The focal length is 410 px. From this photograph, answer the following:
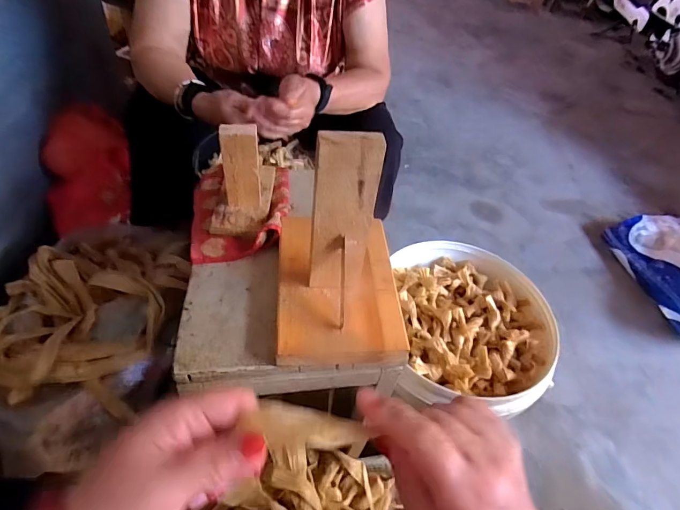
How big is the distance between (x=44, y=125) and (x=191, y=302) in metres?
0.859

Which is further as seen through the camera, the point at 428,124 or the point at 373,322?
the point at 428,124

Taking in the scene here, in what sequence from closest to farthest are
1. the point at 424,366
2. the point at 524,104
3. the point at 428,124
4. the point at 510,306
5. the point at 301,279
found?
the point at 301,279 → the point at 424,366 → the point at 510,306 → the point at 428,124 → the point at 524,104

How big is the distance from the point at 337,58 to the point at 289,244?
0.511 m

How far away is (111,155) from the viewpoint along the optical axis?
98.7 cm

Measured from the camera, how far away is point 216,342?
0.456m

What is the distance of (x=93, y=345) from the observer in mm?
704

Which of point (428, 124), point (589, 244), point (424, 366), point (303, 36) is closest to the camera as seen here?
point (424, 366)

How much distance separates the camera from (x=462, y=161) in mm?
1719

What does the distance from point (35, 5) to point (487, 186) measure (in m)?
1.400

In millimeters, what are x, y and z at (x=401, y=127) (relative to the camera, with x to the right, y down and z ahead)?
(273, -567, 1835)

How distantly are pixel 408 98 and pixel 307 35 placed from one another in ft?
4.341

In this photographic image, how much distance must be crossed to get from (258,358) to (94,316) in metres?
0.440

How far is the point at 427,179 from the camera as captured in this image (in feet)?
5.065

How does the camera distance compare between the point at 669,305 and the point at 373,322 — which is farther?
the point at 669,305

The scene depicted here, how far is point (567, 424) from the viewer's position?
3.031ft

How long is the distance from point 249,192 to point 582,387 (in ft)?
3.038

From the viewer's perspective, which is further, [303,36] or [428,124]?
[428,124]

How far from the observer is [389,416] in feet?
0.767

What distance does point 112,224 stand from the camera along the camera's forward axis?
1.001 metres

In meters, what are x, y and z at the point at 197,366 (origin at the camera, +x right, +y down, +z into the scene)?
(-0.148, 0.116, 0.432)

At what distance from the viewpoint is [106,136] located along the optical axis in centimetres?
98.1

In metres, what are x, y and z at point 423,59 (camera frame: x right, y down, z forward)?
(0.497, -1.171, 2.473)
